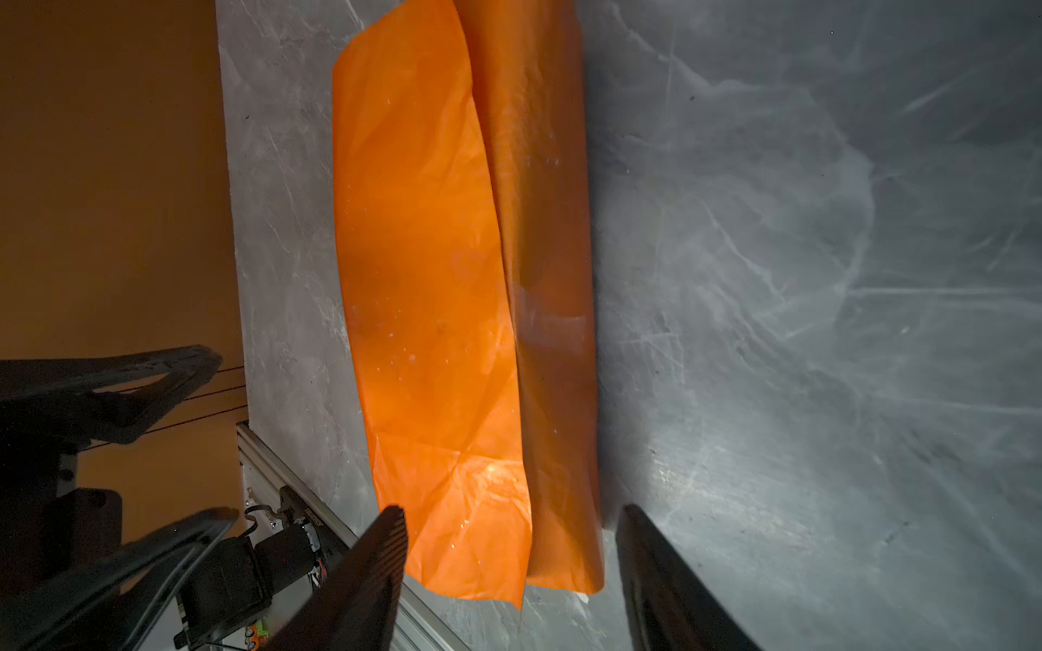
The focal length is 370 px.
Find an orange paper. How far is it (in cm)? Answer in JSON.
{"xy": [461, 132], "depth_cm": 14.9}
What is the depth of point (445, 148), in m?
0.154
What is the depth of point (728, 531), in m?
0.182
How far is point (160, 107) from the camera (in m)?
0.528
